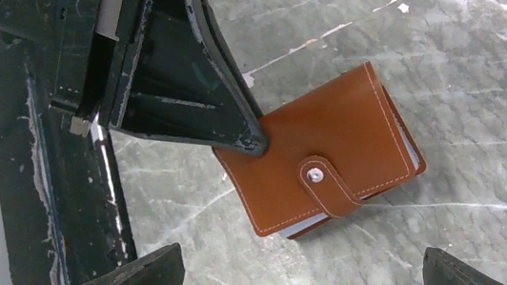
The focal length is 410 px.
> For alignment with the brown card holder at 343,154, is a left correction of the hand required? Answer yes or no.
No
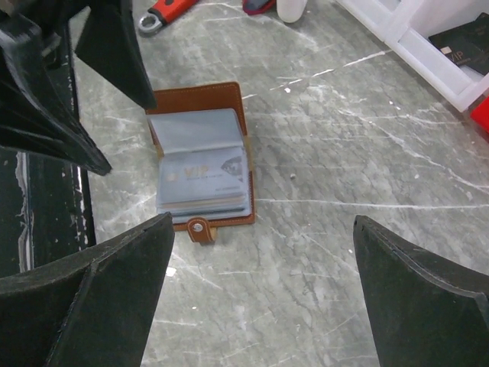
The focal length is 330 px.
> For alignment with the brown leather cover at 217,95, is a left correction of the hand required? Answer yes or no.
Yes
